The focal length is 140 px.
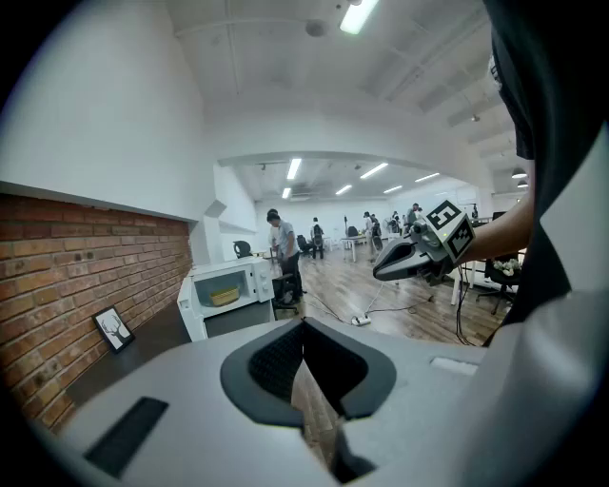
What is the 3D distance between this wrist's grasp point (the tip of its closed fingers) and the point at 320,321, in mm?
13

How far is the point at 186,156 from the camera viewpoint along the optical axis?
1.000 meters

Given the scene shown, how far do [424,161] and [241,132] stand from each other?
305.3 centimetres

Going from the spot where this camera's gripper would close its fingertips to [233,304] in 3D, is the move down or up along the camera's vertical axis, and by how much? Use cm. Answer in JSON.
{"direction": "down", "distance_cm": 29.4}

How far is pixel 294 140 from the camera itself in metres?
1.545

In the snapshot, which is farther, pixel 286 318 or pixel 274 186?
pixel 274 186

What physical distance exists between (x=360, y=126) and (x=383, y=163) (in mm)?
708

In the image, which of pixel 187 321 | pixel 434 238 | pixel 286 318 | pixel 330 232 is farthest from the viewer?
pixel 330 232

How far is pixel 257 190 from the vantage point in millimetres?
4783

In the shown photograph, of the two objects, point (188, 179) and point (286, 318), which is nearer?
point (188, 179)

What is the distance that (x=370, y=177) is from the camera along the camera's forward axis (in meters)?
4.381

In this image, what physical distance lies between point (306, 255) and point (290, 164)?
11.311 ft

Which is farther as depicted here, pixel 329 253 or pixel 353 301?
pixel 329 253

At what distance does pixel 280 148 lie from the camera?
60.20 inches

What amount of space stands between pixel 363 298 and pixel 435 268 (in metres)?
2.156

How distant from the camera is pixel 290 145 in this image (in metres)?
1.547

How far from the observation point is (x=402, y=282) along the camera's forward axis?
232.4 cm

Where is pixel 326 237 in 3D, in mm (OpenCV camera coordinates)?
(895, -281, 5488)

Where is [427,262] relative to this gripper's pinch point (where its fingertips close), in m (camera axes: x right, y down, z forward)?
(0.207, -0.023, 0.093)

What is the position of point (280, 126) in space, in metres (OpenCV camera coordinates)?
(-0.291, -1.482, 1.484)

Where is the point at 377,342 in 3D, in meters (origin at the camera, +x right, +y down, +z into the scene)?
(0.038, 0.051, 0.061)

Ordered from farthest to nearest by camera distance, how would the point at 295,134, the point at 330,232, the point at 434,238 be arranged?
the point at 330,232 → the point at 295,134 → the point at 434,238

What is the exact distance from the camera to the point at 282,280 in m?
1.794

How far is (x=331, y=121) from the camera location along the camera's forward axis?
158.8 centimetres

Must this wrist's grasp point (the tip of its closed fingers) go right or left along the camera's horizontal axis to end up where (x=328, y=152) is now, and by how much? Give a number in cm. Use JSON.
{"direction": "right", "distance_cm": 31.9}

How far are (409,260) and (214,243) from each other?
178.4 centimetres

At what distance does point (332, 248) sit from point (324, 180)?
256.6 centimetres
